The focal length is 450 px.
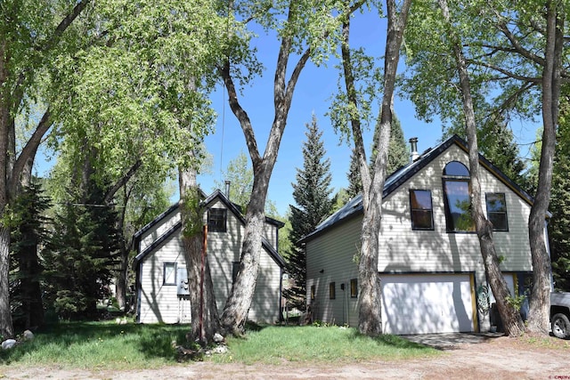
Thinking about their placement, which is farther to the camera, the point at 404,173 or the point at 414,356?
the point at 404,173

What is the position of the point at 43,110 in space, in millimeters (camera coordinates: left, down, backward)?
(13817, -4529, -25969)

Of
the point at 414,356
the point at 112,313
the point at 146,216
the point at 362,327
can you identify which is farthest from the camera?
the point at 146,216

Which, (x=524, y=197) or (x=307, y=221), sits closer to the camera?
(x=524, y=197)

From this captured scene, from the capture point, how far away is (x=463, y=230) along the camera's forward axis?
689 inches

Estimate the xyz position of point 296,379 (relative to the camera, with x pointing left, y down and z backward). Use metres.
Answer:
(-0.20, 3.32, -7.96)

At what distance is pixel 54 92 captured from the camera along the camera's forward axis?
1102cm

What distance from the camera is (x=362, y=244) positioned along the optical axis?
45.8ft

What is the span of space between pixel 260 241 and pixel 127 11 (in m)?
6.65

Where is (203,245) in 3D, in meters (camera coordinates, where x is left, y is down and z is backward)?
(1.96, 1.33, -10.91)

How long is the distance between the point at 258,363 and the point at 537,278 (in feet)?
32.5

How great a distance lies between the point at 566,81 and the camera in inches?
669

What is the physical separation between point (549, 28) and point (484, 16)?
2221 millimetres

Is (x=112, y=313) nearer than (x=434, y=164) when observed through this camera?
No

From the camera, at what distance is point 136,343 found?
10.8 metres

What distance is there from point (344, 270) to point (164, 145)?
11685 millimetres

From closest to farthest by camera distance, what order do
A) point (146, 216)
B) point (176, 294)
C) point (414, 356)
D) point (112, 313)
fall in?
point (414, 356) < point (176, 294) < point (112, 313) < point (146, 216)

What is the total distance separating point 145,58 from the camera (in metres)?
9.27

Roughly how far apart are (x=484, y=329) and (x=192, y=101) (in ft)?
45.5

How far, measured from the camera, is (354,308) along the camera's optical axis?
680 inches

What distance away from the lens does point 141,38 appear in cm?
961

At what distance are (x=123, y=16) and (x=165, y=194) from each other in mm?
29718

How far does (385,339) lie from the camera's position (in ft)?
40.3
